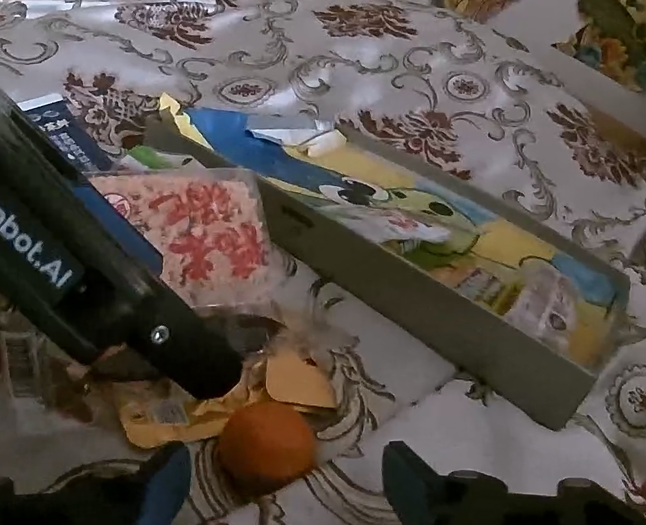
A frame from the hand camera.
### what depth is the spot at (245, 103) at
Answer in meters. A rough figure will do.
0.55 meters.

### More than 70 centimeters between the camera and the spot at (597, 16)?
Yes.

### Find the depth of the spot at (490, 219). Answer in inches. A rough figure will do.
18 inches.

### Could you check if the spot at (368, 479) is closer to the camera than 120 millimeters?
No.

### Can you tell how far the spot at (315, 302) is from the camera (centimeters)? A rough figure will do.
27 centimeters.

